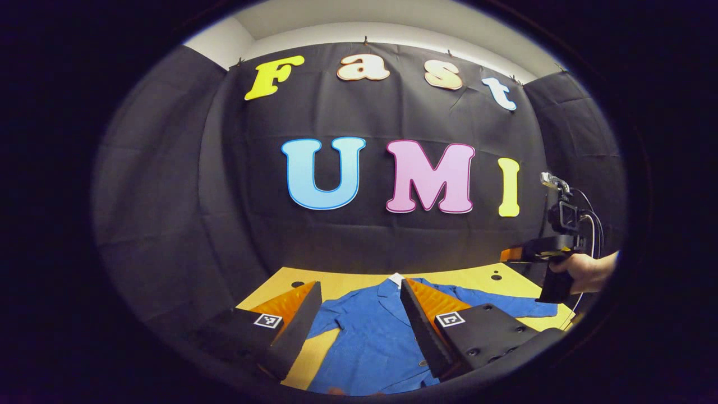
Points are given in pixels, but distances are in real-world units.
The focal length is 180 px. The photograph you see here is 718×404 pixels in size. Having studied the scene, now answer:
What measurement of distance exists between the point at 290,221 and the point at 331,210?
194 mm

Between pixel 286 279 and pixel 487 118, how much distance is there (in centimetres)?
125.0

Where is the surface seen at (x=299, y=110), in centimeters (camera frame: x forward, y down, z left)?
(65.1, -47.0, 25.6)

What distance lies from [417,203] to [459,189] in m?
0.197

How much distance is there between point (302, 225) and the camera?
2.409 feet

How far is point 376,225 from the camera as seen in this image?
2.336ft

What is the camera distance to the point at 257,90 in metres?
0.630

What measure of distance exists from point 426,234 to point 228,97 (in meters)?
1.286

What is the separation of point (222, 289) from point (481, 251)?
4.245 feet

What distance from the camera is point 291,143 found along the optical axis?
0.672 m

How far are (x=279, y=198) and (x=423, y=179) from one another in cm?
60.2

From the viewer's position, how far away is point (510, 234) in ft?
2.081

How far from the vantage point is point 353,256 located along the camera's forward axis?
743 millimetres

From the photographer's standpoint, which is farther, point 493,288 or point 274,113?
point 274,113

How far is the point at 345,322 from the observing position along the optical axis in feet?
1.289

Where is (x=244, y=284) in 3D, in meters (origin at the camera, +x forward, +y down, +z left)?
(0.714, 0.469, 0.598)

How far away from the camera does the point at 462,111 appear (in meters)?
0.612

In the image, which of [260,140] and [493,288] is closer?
[493,288]

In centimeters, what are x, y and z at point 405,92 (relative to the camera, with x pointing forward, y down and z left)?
(61.4, -55.6, -20.5)

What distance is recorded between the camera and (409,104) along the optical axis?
2.049 feet
